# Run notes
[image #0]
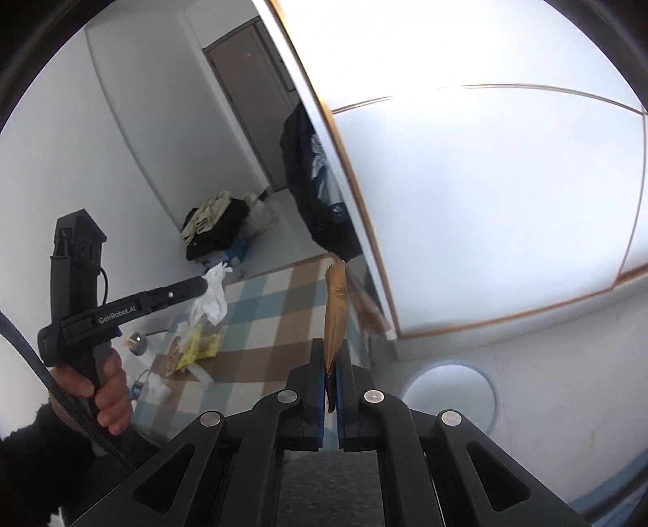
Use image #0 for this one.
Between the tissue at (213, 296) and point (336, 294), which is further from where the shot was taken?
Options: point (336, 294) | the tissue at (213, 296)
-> the tissue at (213, 296)
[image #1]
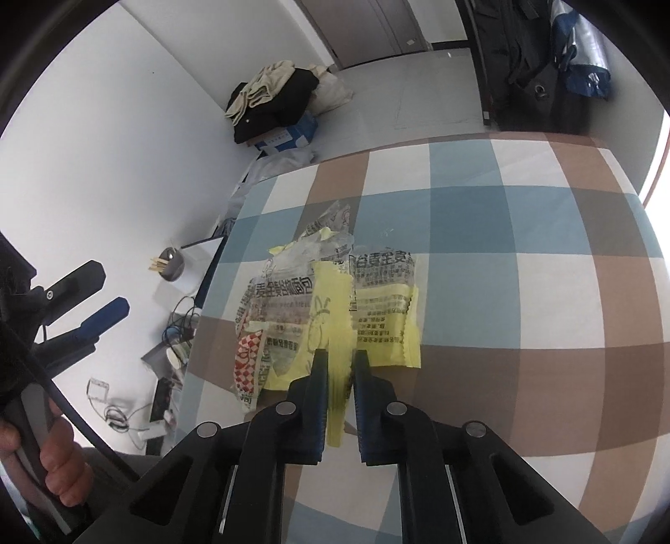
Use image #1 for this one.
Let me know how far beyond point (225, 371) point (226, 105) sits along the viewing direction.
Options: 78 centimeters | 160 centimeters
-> 78 centimeters
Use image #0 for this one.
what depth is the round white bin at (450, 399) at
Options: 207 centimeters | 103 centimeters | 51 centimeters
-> 51 centimeters
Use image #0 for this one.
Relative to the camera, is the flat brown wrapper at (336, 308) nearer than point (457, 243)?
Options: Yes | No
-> Yes
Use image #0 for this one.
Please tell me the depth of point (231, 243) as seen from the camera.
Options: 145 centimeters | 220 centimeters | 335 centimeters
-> 145 centimeters
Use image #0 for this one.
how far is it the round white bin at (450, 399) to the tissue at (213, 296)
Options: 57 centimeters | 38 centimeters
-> 57 centimeters
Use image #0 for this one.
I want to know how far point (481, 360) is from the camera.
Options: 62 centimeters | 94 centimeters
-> 62 centimeters
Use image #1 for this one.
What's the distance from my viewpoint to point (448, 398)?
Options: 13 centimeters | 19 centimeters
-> 13 centimeters
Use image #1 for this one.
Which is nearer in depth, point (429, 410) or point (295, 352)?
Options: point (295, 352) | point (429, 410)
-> point (429, 410)
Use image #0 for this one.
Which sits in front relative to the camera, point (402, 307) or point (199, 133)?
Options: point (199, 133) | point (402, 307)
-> point (402, 307)
